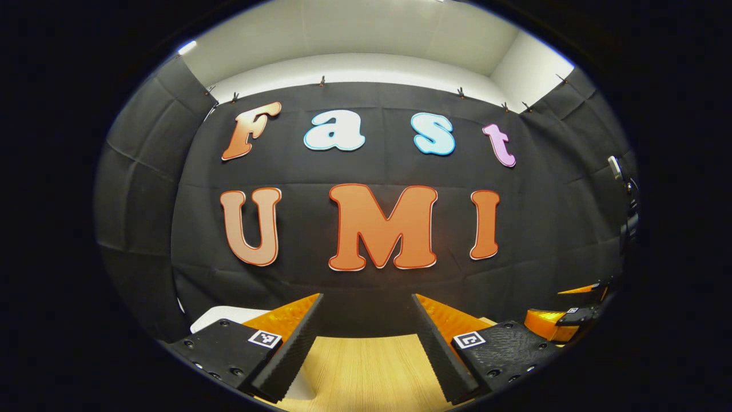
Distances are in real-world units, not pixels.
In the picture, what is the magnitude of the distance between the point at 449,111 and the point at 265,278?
1.18 meters

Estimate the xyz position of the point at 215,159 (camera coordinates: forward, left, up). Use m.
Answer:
(0.634, 0.718, 0.270)

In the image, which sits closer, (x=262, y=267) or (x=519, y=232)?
(x=262, y=267)

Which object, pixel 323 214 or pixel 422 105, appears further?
pixel 422 105

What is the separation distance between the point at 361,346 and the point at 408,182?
0.78 m

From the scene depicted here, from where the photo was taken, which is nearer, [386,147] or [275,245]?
[275,245]

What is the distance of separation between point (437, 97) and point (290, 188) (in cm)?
89.0

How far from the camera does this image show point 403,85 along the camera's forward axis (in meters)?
0.74

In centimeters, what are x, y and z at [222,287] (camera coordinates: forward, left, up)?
(54.3, 61.7, -38.8)

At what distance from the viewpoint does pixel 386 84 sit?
0.73 meters

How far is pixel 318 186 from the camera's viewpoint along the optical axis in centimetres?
63.1

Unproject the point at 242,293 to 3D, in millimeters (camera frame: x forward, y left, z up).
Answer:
(555, 504, -396)

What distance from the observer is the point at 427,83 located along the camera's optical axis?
794 mm

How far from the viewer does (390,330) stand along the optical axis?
582mm

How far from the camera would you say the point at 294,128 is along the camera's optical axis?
0.68 metres

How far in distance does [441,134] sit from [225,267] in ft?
3.73

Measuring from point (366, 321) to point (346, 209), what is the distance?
1.624 feet

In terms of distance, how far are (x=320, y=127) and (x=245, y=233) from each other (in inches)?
22.49

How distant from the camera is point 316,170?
2.113 feet

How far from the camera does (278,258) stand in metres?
0.59

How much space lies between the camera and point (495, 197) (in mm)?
657
